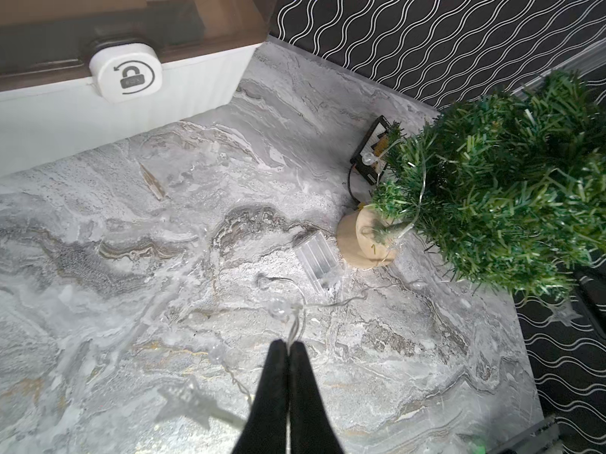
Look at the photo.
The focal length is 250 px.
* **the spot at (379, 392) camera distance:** 41 cm
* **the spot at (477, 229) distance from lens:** 23 cm
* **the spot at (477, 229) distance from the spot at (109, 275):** 37 cm
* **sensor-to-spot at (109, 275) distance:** 27 cm
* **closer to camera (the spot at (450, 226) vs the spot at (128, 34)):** the spot at (128, 34)
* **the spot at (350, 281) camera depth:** 43 cm
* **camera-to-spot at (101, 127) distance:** 25 cm
